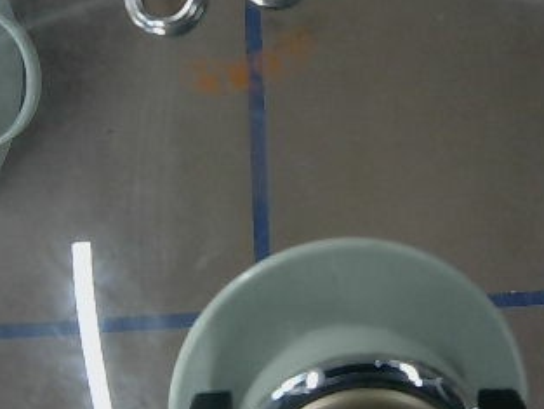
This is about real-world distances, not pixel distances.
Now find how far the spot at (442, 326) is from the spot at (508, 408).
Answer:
Measured point to point, the spot at (508, 408) and the spot at (442, 326) are 0.019 metres apart.
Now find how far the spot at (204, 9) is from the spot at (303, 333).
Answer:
Measured point to point, the spot at (303, 333) and the spot at (204, 9) are 0.170 metres apart.
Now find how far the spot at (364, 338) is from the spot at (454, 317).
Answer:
Measured point to point, the spot at (454, 317) and the spot at (364, 338) are 0.021 metres apart.
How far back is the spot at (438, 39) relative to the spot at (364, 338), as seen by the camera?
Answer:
The depth gap between the spot at (364, 338) and the farther spot at (438, 39) is 0.275 metres.
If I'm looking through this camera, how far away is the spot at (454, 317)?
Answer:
The camera is separated from the spot at (454, 317) by 0.158 metres.
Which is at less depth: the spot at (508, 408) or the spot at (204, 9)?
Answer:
Depth-wise, of the spot at (508, 408) and the spot at (204, 9), the nearer is the spot at (508, 408).
